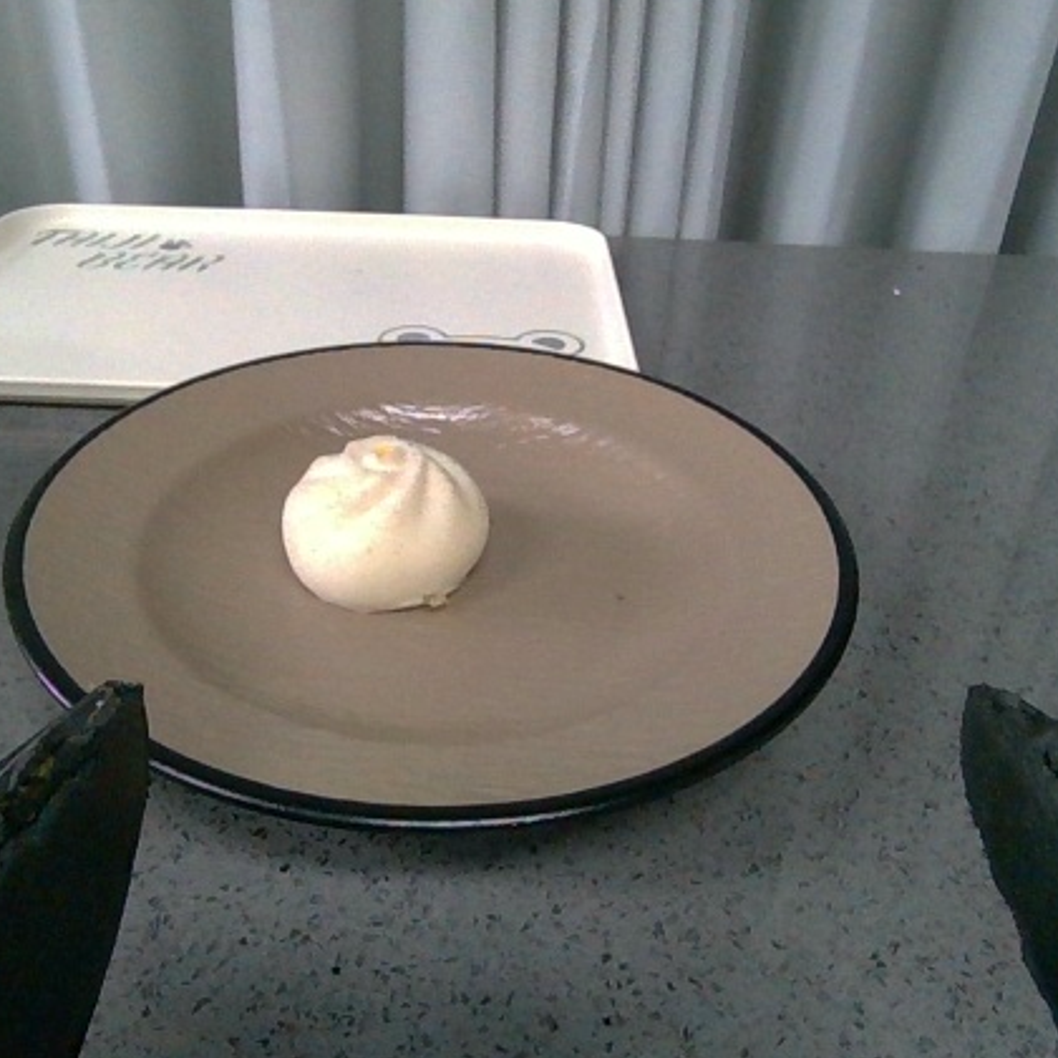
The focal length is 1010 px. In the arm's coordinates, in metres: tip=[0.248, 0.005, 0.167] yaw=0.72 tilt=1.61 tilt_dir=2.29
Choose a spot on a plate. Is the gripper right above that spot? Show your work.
Plate: pixel (656, 608)
Going straight down, the gripper lands: below the picture
Gap right in the picture ~ 0.046 m
Gap up in the picture ~ 0.151 m
Picture right, in the arm's axes = (cos(yaw), sin(yaw)) = (cos(0.72), sin(0.72)) = (0.752, 0.659)
Picture up, in the arm's axes = (-sin(yaw), cos(yaw)) = (-0.659, 0.752)
Move = gap right * picture right + gap up * picture up = 0.046 * (0.752, 0.659) + 0.151 * (-0.659, 0.752) = (-0.065, 0.144) m
Target = tip + move = (0.248, 0.005) + (-0.065, 0.144) = (0.183, 0.149) m
Length of the move = sqrt((-0.065)**2 + 0.144**2) = 0.158 m
Lined up (within 0.02 m)? 0.158 >= 0.02, so no
